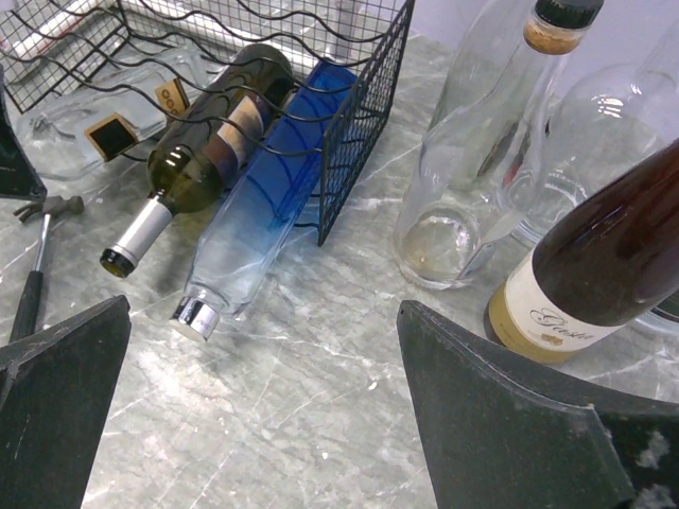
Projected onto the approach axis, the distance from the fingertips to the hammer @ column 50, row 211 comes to 25 centimetres.
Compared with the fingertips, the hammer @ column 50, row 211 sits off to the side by 23 centimetres left.
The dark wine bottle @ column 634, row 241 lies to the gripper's right.
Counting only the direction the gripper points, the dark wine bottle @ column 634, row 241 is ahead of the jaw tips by 8 centimetres.
